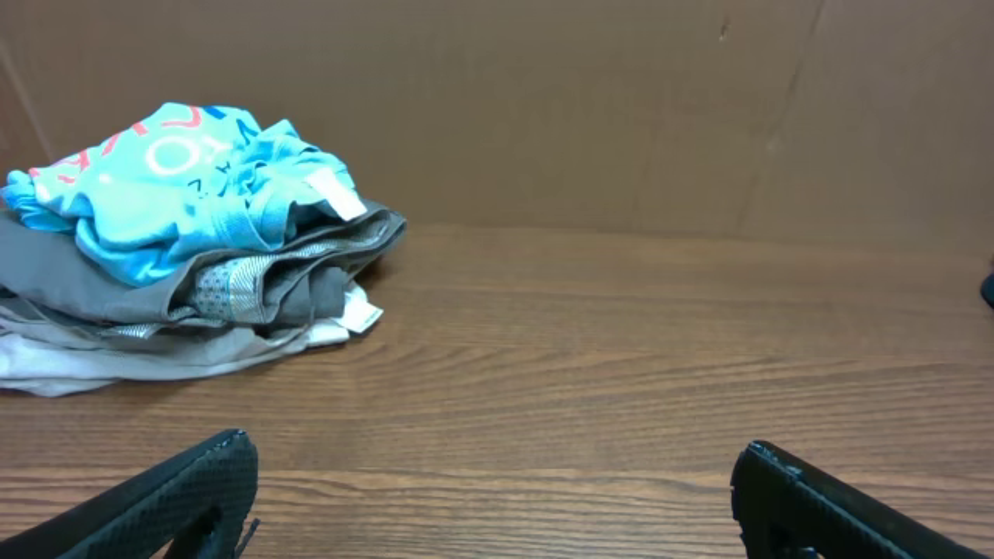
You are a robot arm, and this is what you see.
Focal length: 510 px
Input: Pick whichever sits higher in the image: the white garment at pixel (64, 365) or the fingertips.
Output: The white garment at pixel (64, 365) is higher in the image.
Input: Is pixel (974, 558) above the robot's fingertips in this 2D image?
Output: No.
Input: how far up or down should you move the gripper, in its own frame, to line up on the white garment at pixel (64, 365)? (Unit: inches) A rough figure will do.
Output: Down: 5 inches.
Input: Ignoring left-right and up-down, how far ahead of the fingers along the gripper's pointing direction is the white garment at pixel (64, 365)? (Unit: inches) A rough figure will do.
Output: About 7 inches.
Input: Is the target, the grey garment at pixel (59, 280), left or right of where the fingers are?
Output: Left.
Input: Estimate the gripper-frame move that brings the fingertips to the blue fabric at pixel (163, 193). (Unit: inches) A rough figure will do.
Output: Left: 9 inches / down: 1 inch / forward: 10 inches.
